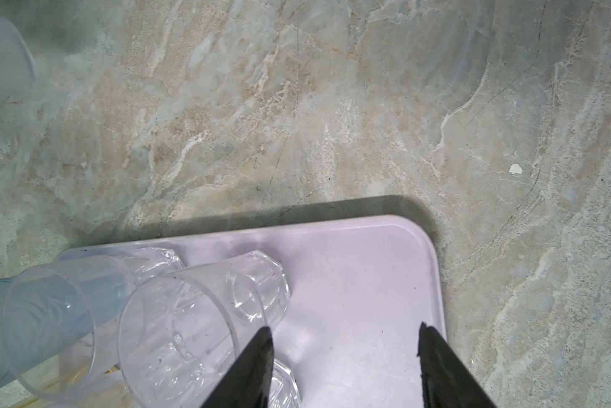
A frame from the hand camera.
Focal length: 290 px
If air were blown at the frosted cup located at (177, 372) from the photo's middle outward, which way would the frosted cup be pushed, right or left? -> left
If you had to nudge the frosted cup out of the gripper's reach, which direction, right or left, in the camera frame would you nudge it? -> left
